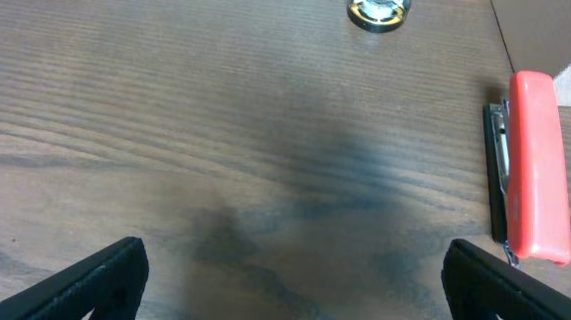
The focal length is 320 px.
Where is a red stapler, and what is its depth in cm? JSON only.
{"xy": [523, 132], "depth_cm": 16.4}
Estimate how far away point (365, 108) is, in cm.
21.2
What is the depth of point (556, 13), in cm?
19.0
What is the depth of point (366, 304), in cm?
15.9
